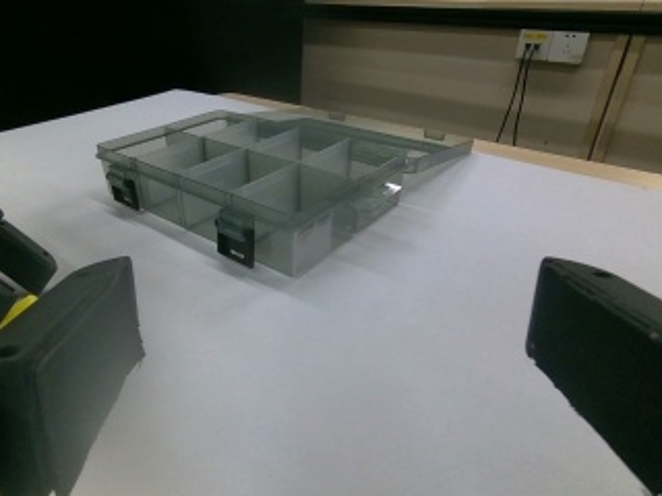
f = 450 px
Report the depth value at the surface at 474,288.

25.4 cm.

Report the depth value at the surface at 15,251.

22.3 cm.

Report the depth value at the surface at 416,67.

153.2 cm.

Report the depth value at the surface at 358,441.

17.1 cm.

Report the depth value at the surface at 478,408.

18.6 cm.

